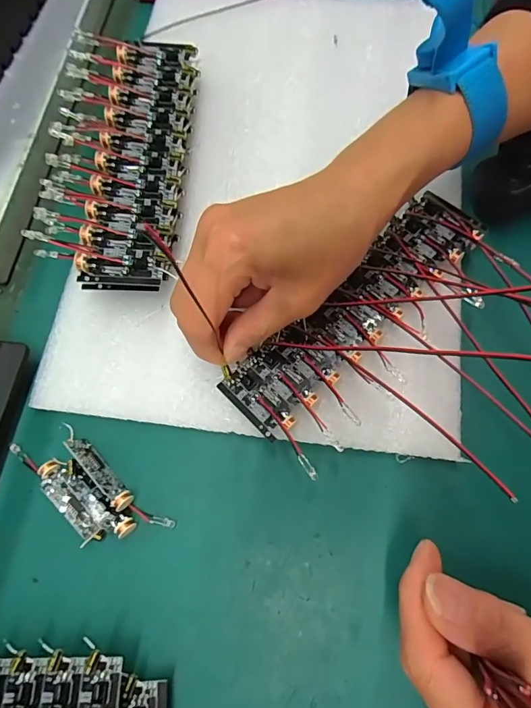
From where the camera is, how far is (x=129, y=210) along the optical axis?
23.2 centimetres

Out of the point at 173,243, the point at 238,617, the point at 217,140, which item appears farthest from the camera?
the point at 217,140

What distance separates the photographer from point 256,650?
0.616 feet

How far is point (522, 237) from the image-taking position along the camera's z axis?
0.256m

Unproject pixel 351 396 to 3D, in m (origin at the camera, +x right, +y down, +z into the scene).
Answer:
(0.043, 0.021, 0.210)

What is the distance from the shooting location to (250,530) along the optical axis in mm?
205

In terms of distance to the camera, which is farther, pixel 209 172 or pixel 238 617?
pixel 209 172

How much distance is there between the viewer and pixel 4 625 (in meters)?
0.191

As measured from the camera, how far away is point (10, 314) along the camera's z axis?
25.9 cm

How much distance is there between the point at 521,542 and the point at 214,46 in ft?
1.148

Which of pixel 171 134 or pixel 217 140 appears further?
pixel 217 140

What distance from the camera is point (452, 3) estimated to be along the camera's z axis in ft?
0.505

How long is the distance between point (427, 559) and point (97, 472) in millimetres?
153

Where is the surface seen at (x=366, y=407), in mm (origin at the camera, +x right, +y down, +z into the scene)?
(50, 26, 208)

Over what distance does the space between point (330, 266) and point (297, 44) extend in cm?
21.1

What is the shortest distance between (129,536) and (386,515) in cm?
12.4

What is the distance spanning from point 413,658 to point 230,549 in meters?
0.095

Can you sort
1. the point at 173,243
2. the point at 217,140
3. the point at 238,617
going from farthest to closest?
the point at 217,140, the point at 173,243, the point at 238,617

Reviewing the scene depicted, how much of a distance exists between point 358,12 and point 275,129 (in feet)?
0.384

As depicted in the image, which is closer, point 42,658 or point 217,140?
point 42,658

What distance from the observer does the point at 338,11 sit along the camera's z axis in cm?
30.3

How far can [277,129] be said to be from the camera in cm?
27.3

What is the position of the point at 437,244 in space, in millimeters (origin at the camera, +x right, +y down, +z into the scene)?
(94, -59, 231)
